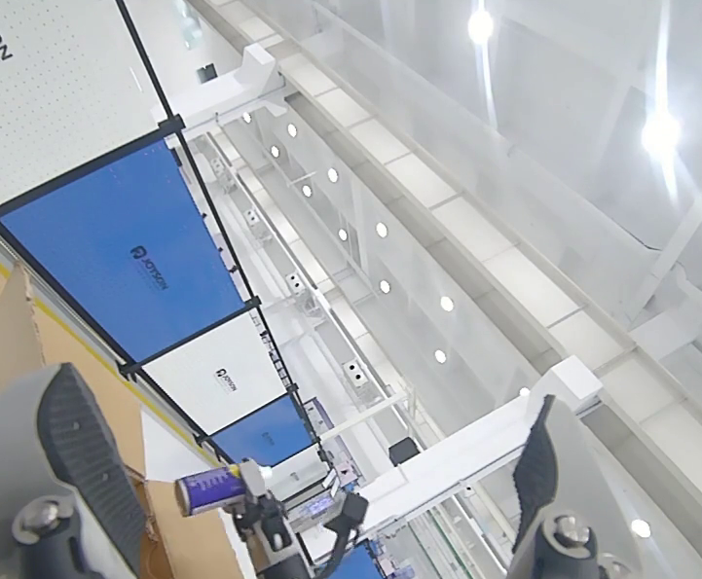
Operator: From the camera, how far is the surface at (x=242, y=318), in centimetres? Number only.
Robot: 374.8
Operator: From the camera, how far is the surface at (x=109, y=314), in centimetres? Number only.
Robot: 303.6
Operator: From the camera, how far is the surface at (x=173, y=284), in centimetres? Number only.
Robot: 318.2
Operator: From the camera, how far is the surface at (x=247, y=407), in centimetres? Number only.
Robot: 458.7
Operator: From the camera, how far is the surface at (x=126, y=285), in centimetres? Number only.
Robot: 297.1
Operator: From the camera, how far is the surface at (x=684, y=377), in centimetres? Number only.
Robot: 634.6
